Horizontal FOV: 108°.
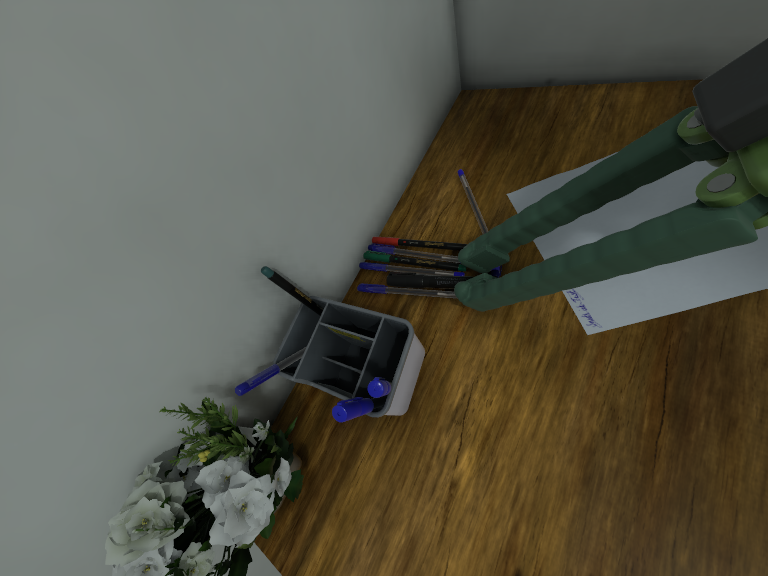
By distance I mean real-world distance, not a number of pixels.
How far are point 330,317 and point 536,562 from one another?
266 millimetres

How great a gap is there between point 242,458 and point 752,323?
1.390ft

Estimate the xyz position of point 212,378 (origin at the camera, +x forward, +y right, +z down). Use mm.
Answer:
(257, -158, 84)

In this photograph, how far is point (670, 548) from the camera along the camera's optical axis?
0.198m

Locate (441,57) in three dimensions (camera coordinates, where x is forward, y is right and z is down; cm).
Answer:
(42.0, 8.7, -34.8)

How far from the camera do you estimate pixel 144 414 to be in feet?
0.713

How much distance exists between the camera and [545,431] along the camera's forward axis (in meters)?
0.249

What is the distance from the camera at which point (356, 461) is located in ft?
0.952

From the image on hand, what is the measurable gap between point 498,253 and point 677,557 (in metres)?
0.258

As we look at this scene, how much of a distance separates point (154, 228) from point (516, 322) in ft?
1.066

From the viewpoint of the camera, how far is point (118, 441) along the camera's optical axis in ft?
0.681

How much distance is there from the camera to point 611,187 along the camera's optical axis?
197 millimetres

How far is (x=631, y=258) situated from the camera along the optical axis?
0.554 ft

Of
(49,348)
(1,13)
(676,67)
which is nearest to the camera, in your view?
(1,13)

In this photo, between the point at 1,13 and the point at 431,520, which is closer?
the point at 1,13

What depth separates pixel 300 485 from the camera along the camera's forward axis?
0.874ft

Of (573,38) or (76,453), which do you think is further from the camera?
(573,38)

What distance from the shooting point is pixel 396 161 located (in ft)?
1.319

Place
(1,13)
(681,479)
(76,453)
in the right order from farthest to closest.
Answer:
(681,479), (76,453), (1,13)

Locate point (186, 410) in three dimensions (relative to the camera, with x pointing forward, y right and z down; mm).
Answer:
(210, -149, 92)

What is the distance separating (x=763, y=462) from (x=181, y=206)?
0.455 metres

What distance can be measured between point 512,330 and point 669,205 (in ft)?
0.704

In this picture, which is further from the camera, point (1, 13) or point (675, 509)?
point (675, 509)
